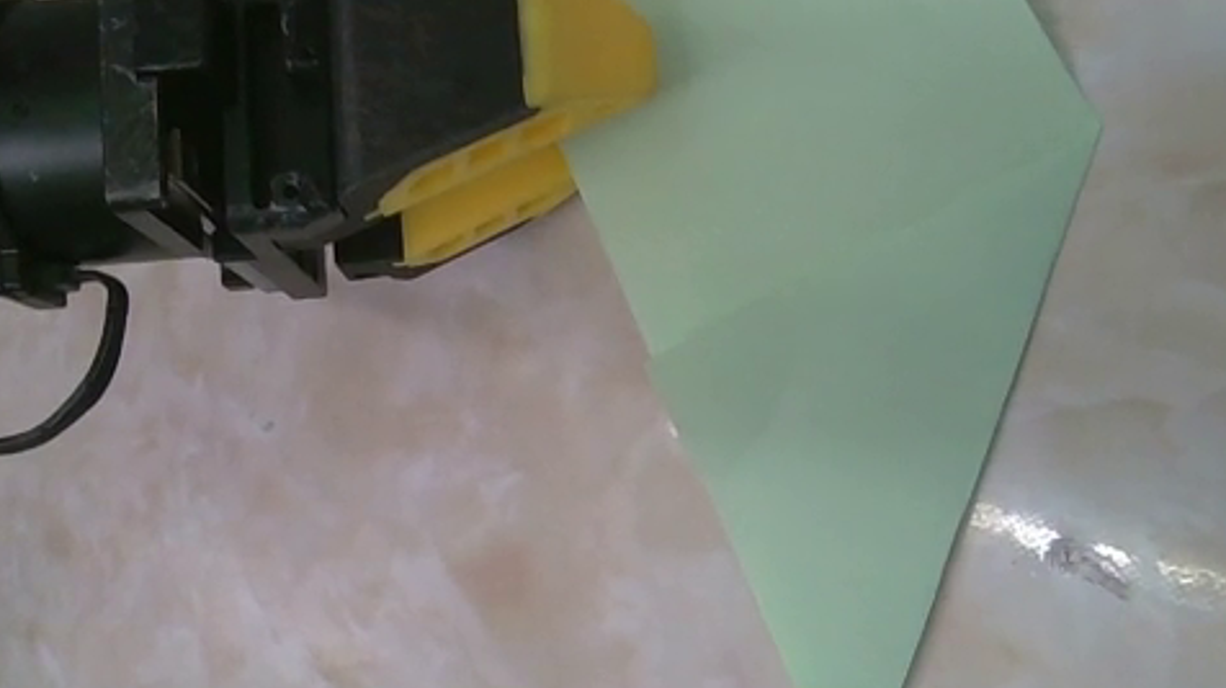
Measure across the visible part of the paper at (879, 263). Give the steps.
True size ≈ 9.7 cm
Endpoints: (651, 368), (1083, 171)
Size in the image = √((1083 - 651)² + (368 - 171)²) = 475 px
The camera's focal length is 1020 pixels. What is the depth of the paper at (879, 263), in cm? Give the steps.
Depth = focal length × true size / size in the image = 1020 × 9.7 / 475 = 20.8 cm
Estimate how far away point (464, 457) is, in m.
0.272
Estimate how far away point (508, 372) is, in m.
0.268
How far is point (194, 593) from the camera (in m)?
0.332
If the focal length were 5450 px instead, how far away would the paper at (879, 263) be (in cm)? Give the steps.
Depth = focal length × true size / size in the image = 5450 × 9.7 / 475 = 111.3 cm
